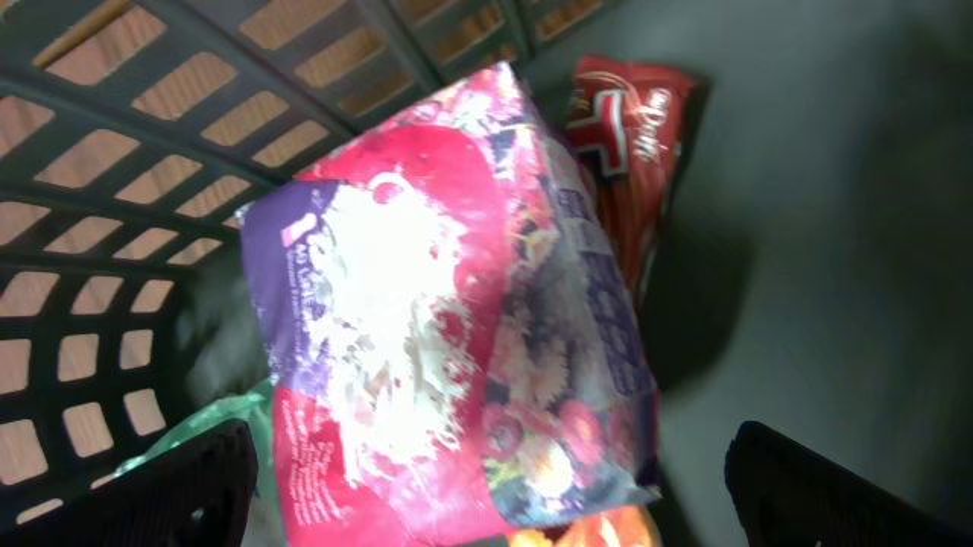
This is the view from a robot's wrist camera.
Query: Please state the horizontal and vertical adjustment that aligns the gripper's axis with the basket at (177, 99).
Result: left by 83 mm, then up by 57 mm
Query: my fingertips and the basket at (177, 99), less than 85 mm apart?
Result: nope
